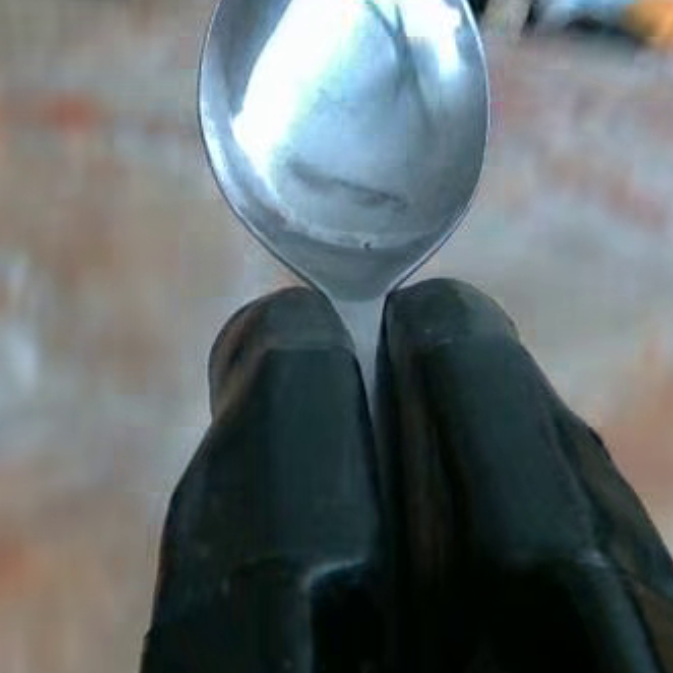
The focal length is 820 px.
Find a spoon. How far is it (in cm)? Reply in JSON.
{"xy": [342, 96], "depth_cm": 11.3}
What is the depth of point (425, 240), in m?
0.11
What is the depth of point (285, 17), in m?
0.11
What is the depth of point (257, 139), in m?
0.11
